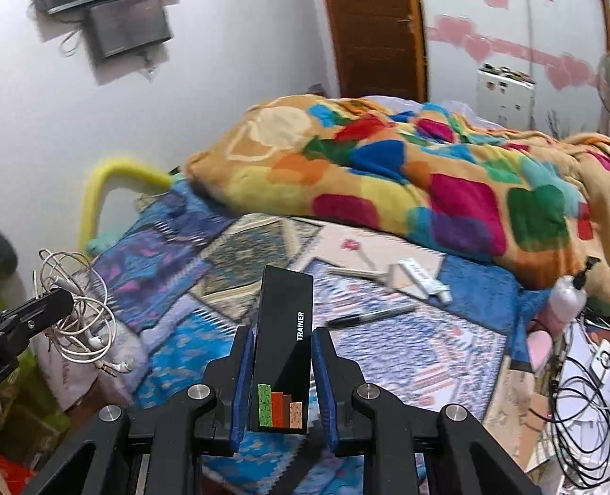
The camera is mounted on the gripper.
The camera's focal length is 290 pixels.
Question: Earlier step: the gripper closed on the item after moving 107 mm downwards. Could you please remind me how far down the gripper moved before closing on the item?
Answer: The gripper moved 107 mm downwards before closing.

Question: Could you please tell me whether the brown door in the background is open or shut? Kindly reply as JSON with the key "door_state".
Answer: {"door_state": "shut"}

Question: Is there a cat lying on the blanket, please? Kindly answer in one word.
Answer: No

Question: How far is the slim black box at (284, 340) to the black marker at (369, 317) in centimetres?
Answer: approximately 27.3 centimeters

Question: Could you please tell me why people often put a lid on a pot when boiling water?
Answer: A lid keeps the heat in, so the water boils faster.

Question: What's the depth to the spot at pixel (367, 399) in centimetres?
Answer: approximately 6.9 centimeters

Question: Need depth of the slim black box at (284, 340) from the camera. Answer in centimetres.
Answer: approximately 12.1 centimeters

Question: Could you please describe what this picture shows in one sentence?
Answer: A black two-fingered gripper holds a slim black box above a bed with a patterned blue sheet and a colourful, rumpled blanket, in a room with cables and other items around.

